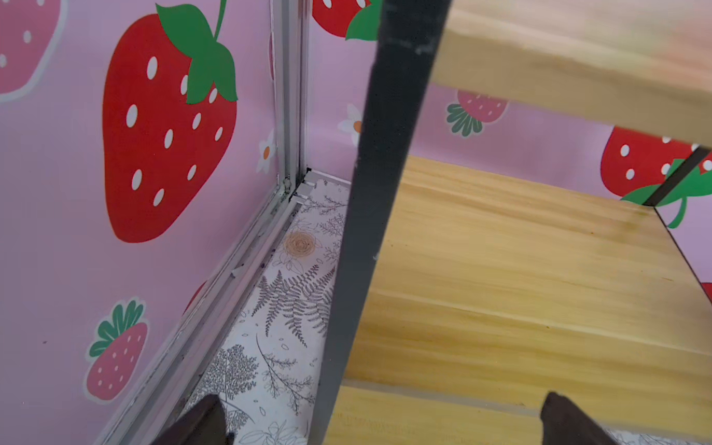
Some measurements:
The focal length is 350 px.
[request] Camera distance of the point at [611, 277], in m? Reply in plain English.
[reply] The point at [611, 277] sits 0.244m from the camera.
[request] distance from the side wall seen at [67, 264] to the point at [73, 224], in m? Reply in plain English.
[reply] The distance of the side wall seen at [67, 264] from the point at [73, 224] is about 0.027m.
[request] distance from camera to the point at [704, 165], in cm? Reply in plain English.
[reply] The point at [704, 165] has a depth from the camera of 37.9cm.
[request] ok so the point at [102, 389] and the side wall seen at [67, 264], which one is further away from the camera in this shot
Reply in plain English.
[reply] Comparing how far the point at [102, 389] and the side wall seen at [67, 264] are from the camera, the farther is the point at [102, 389].
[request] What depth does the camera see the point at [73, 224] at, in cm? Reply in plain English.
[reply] Seen from the camera, the point at [73, 224] lies at a depth of 25.5cm.
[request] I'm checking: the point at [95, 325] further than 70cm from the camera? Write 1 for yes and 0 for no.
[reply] 0
